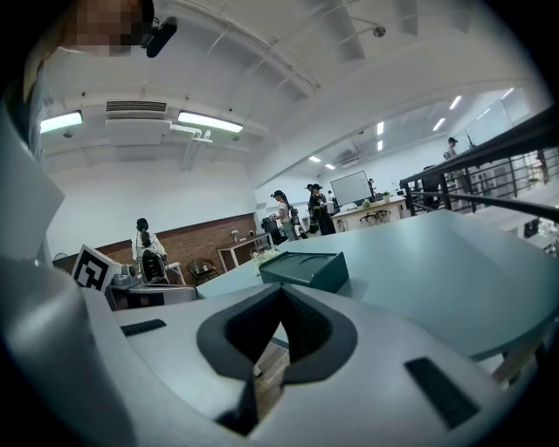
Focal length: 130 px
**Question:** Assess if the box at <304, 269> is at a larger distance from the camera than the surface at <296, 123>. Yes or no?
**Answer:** No.

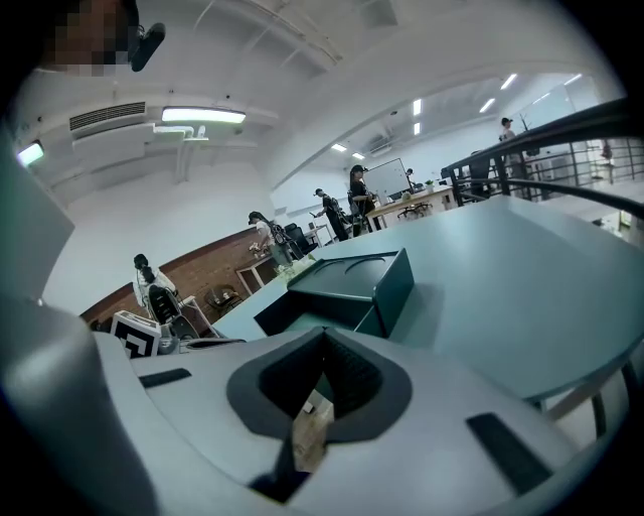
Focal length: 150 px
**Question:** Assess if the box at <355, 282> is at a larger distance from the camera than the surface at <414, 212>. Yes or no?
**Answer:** No.

